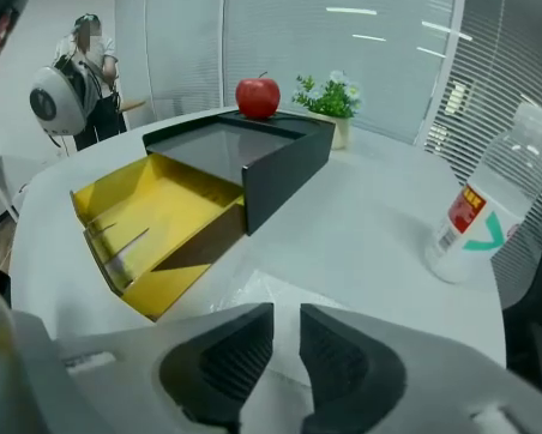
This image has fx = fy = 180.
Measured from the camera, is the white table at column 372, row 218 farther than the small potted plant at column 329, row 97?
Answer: no
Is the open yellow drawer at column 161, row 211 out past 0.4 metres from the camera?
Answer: no
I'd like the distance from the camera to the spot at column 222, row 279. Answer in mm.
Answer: About 157 millimetres from the camera.
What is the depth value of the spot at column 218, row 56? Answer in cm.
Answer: 85.4 centimetres, roughly.
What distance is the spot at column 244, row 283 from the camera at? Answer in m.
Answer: The camera is 0.155 metres from the spot at column 244, row 283.
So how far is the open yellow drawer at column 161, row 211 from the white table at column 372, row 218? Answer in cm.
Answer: Best guess: 27.8 centimetres.
